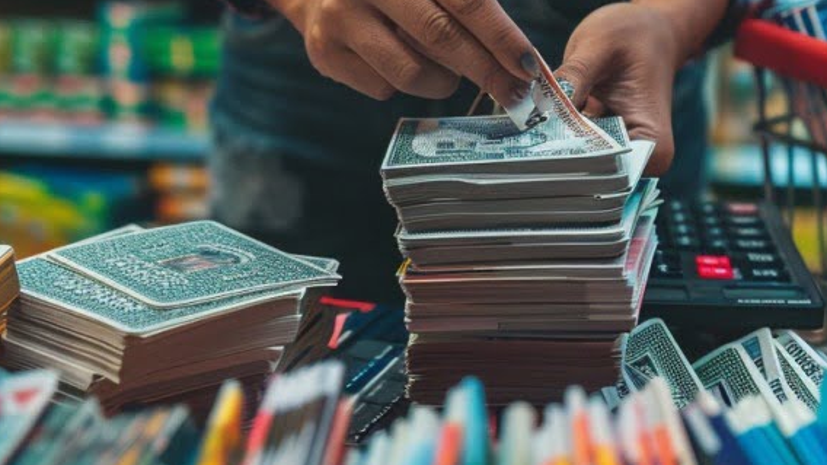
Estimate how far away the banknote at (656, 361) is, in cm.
76.0
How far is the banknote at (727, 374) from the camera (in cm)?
73.0
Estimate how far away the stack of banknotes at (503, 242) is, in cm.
71.4
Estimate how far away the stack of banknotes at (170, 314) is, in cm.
73.2
